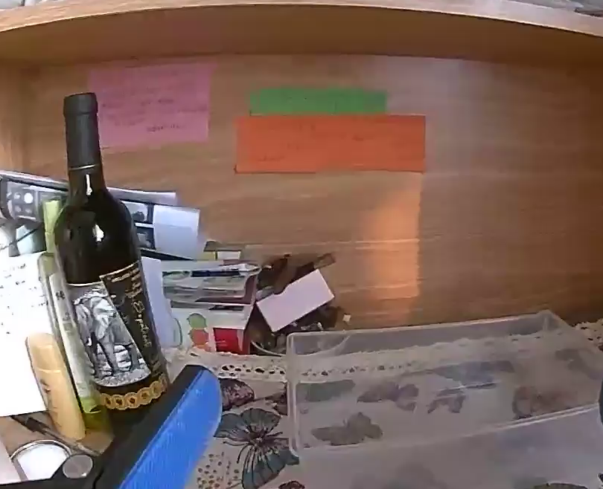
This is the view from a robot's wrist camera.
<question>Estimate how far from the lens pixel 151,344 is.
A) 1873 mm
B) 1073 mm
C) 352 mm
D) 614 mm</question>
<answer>C) 352 mm</answer>
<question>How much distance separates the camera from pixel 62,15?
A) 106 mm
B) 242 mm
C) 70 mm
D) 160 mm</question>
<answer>B) 242 mm</answer>
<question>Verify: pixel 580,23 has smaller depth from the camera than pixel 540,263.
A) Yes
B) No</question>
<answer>A) Yes</answer>
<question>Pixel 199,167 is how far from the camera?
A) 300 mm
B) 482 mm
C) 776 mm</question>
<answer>B) 482 mm</answer>
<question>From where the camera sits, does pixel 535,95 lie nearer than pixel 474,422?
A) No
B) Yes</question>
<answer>A) No</answer>
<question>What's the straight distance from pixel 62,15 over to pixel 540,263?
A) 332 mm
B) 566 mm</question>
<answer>B) 566 mm</answer>
